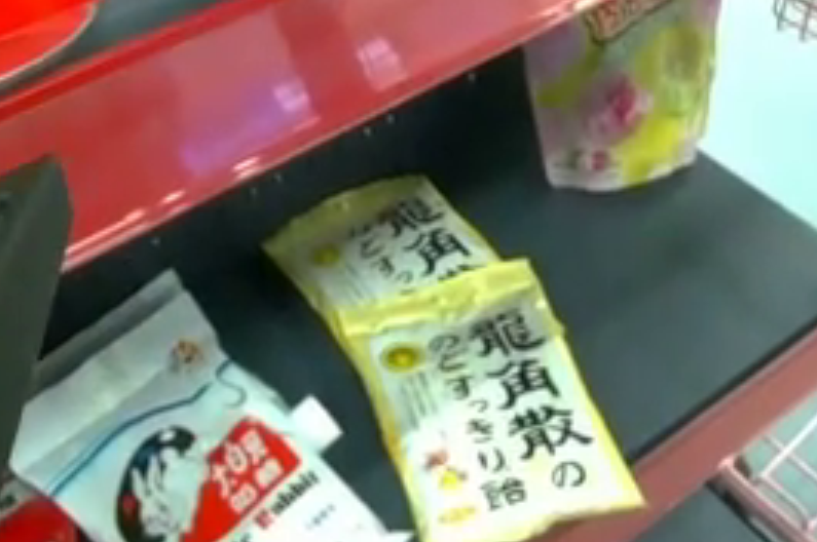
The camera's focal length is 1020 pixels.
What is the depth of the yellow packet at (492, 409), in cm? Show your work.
Actual size ≈ 12.5 cm
Endpoints: (388, 445), (580, 380)
Size in pixels = √((580 − 388)² + (445 − 380)²) = 203 px
Distance from the camera = focal length × actual size / size in pixels = 1020 × 12.5 / 203 = 62.8 cm
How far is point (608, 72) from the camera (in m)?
0.716
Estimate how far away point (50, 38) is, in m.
0.217
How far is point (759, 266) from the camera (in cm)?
71.4
